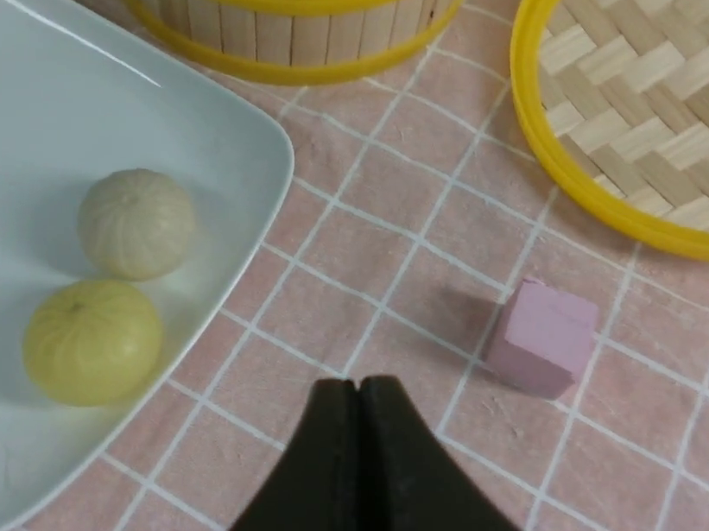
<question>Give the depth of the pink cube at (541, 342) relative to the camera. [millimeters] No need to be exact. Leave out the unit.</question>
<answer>328</answer>
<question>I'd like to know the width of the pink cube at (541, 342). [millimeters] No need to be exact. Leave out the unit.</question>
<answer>40</answer>
